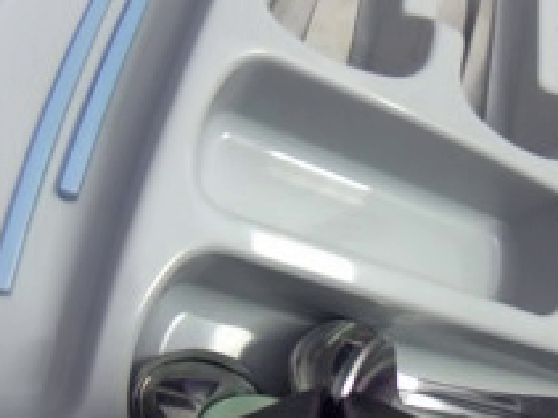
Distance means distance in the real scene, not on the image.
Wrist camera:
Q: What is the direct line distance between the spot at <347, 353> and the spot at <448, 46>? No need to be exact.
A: Close to 10 cm.
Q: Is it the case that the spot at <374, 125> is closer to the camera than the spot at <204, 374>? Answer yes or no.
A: no
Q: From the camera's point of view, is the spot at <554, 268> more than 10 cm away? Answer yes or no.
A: yes
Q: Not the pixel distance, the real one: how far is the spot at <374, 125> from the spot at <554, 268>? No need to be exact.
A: Somewhere around 8 cm.
